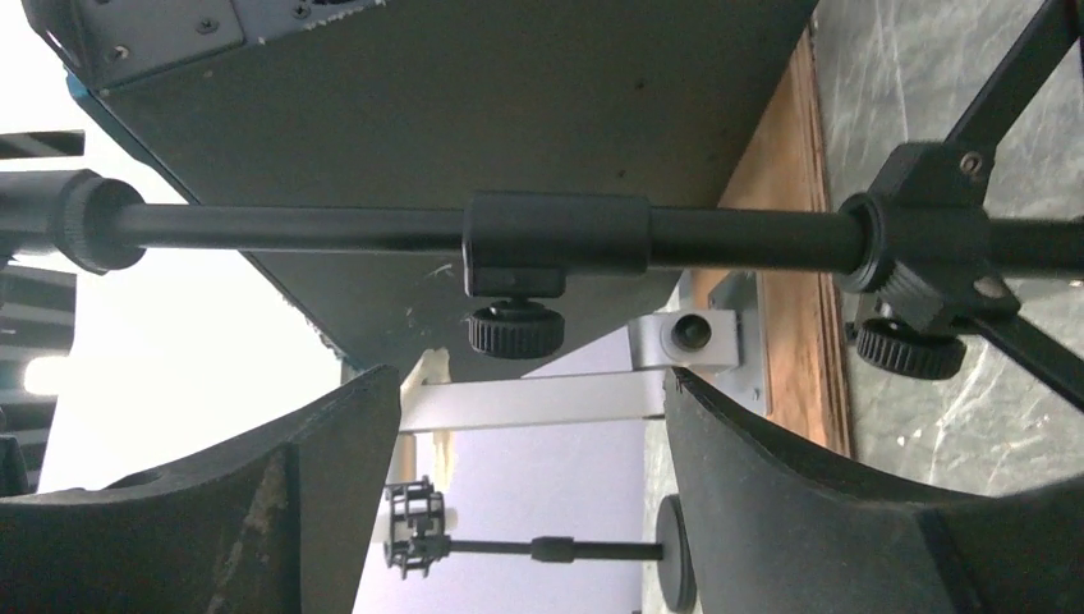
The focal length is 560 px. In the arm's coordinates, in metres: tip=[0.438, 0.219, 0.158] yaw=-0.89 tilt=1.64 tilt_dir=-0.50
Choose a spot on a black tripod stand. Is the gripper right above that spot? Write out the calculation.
Black tripod stand: at (563, 230)
Where the gripper would land: (1073, 414)
Error right in the picture ≈ 0.022 m (as if seen from straight overhead; perspective puts the point's pixel left of the landing spot)
Error up in the picture ≈ -0.041 m (as if seen from straight overhead; perspective puts the point's pixel above the landing spot)
Picture right, in the arm's axes = (cos(yaw), sin(yaw)) = (cos(-0.89), sin(-0.89)) = (0.629, -0.777)
Picture up, in the arm's axes = (-sin(yaw), cos(yaw)) = (0.777, 0.629)
Move = error right * picture right + error up * picture up = 0.022 * (0.629, -0.777) + (-0.041) * (0.777, 0.629) = (-0.018, -0.043) m
New position = tip + move = (0.438, 0.219) + (-0.018, -0.043) = (0.420, 0.176) m
Distance to move = sqrt((-0.018)^2 + (-0.043)^2) = 0.047 m
Lined up (within 0.02 m)? 0.047 >= 0.02, so no
